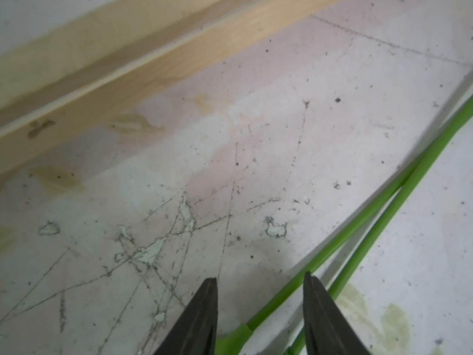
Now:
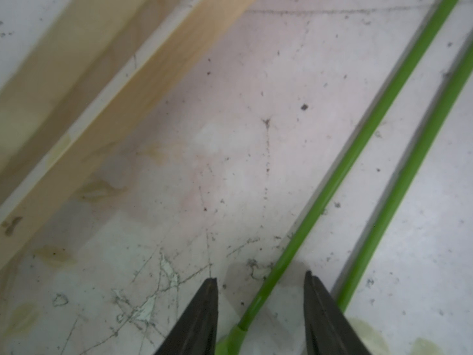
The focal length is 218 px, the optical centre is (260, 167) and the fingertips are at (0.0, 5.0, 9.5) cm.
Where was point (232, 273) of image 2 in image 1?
[248, 227]
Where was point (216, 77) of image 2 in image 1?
[273, 55]
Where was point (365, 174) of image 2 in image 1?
[373, 163]
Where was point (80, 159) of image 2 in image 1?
[145, 83]
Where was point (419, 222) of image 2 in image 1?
[404, 208]
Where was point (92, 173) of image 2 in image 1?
[137, 103]
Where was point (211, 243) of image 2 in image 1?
[235, 195]
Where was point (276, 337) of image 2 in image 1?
[276, 292]
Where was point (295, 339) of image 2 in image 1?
[292, 296]
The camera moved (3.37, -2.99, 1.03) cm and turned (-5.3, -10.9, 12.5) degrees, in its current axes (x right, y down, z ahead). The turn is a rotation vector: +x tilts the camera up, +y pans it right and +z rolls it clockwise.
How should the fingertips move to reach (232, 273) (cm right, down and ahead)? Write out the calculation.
In image 1: (248, 227)
Lens distortion: small
Without the rotation = (248, 227) rotated by (5.3, 10.9, -12.5) degrees = (300, 203)
Parallax in y = 203 - 273 = -70 px
Pixels from centre = 203 - 167 = 36 px
Depth = (focal length * move down - pixels from centre * move ahead) / parallax = (218 * (-2.99) - 36 * 1.03) / (-70) = (-651.82 - 37.08) / (-70) = -688.9 / (-70) = 9.8 cm
Right of the camera ≈ -1.3 cm
Down from the camera ≈ 4.5 cm
Offset = (right, down, depth) - fingertips = (-1.3, 4.5, 9.8) - (0.0, 5.0, 9.5) = (-1.3, -0.5, 0.3) cm
If I closed now, would that point be between the fingertips? maybe
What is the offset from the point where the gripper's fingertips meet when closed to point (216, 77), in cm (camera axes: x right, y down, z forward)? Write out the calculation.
In image 1: (273, 55)
Lens distortion: small
Without the rotation = (273, 55) rotated by (5.3, 10.9, -12.5) degrees = (288, 21)
Parallax in x = 288 - 216 = 72 px
Pixels from centre = 288 - 260 = 28 px
Depth = (focal length * move right - pixels from centre * move ahead) / parallax = (218 * 3.37 - 28 * 1.03) / 72 = (734.66 - 28.84) / 72 = 705.82 / 72 = 9.8 cm
Right of the camera ≈ -2.0 cm
Down from the camera ≈ -3.8 cm
Offset = (right, down, depth) - fingertips = (-2.0, -3.8, 9.8) - (0.0, 5.0, 9.5) = (-2.0, -8.8, 0.3) cm
If I closed now, would that point be between the fingertips? no
